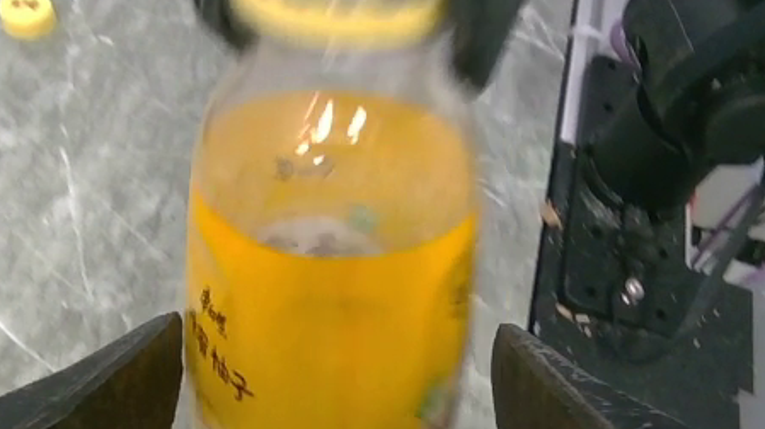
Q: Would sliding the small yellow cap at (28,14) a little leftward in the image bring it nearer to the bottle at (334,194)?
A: no
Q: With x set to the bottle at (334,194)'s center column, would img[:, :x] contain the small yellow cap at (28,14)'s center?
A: yes
